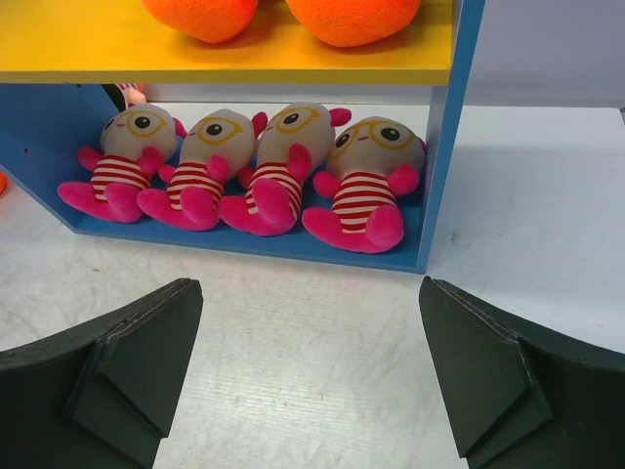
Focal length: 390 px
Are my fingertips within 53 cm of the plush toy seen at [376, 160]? yes
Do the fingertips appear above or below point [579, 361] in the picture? above
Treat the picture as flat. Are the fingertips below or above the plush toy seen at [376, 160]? below
